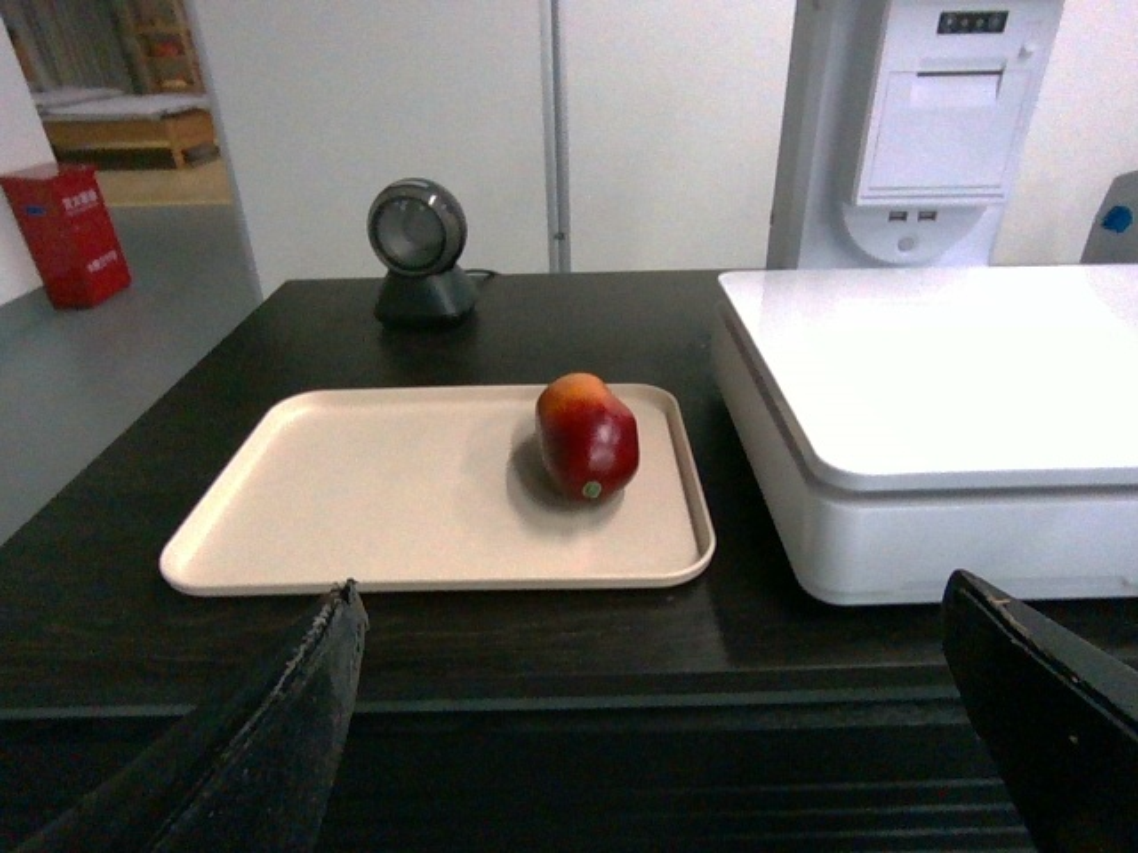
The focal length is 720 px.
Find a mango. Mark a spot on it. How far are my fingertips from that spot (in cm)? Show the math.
Where the fingertips would meet: pixel (649, 603), depth ≈ 10.0 cm
Mango: pixel (587, 439), depth ≈ 41.5 cm
Ahead = object depth − fingertip depth = 41.5 − 10.0 = 31.5 cm
Right of the fingertips ≈ -0.8 cm
Down from the fingertips ≈ -2.4 cm
Distance = √(ahead² + right² + down²) = √(31.5² + (-0.8)² + (-2.4)²) = 31.6 cm
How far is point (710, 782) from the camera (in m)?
0.359
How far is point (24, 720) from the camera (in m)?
0.330
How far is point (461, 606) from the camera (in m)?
0.373
